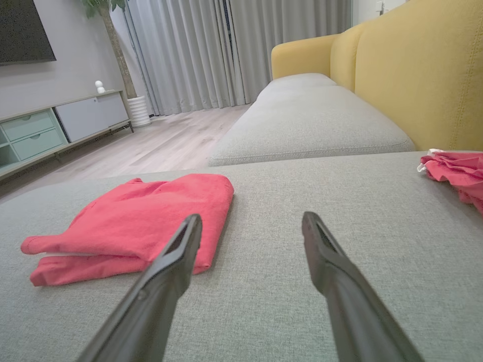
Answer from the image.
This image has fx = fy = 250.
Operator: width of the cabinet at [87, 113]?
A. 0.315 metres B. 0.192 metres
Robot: A. 0.315 metres
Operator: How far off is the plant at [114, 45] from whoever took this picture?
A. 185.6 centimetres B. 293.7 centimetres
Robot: B. 293.7 centimetres
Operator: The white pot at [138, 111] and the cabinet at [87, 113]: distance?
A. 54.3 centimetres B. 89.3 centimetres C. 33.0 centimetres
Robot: B. 89.3 centimetres
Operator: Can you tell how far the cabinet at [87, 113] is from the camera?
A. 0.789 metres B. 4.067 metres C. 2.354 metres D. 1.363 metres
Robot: C. 2.354 metres
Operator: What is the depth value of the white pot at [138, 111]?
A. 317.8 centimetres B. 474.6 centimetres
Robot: A. 317.8 centimetres
